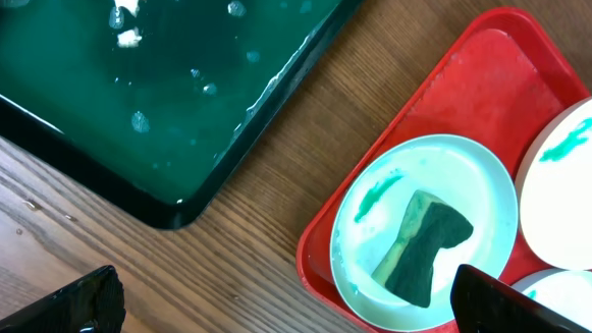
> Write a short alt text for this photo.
A sponge rests on a white dish in a red tray, beside a dark green tray of liquid on a wooden surface.
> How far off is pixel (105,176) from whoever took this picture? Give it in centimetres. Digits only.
23
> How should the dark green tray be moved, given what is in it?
Keep it level and move it slowly so the liquid inside doesn't spill.
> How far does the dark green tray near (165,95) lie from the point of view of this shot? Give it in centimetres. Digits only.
24
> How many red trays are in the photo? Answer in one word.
One
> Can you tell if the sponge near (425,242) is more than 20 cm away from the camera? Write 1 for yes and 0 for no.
1
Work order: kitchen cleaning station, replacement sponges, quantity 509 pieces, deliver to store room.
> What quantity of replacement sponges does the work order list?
The work order lists 509 pieces.
